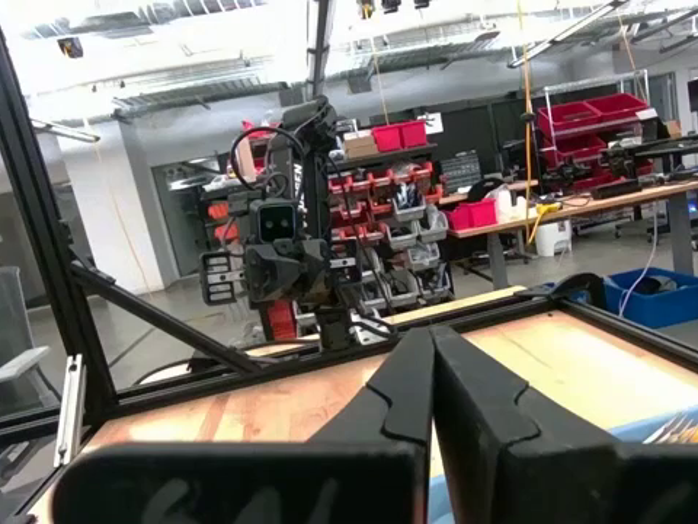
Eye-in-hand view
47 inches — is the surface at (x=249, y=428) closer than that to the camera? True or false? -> true
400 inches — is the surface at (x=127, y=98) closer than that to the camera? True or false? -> true
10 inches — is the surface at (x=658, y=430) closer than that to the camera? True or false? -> false
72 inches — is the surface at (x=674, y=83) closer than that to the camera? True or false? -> false
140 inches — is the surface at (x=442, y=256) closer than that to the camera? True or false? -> true
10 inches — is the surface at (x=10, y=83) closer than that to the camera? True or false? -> false
